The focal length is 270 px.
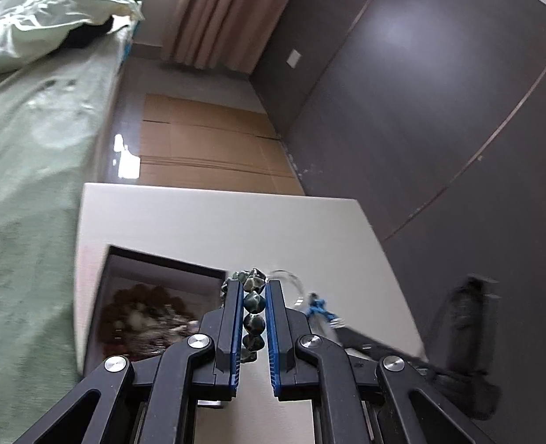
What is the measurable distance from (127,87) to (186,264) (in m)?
1.303

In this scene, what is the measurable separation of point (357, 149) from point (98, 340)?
942mm

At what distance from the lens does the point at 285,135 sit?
1.313 m

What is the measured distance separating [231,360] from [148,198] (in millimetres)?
265

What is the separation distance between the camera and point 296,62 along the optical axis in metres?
1.218

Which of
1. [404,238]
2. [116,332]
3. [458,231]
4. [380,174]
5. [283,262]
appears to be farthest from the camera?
[380,174]

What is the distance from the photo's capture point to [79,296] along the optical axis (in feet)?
0.641

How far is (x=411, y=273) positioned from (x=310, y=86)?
2.977 feet

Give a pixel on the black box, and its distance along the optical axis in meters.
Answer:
(163, 264), 0.208 meters

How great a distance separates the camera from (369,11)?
79.0cm

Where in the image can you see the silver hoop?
(290, 279)

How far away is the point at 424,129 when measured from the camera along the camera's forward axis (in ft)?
2.252

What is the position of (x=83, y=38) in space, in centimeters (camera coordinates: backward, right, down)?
(-41.2, -43.9, -43.8)

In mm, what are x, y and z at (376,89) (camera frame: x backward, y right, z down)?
(-824, 373, -461)

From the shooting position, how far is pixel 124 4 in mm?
451

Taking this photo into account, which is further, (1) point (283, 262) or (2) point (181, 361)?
(1) point (283, 262)

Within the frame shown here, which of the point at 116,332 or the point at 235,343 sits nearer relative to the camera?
the point at 235,343

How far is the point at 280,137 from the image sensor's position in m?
1.354

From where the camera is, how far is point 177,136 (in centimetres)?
104.3
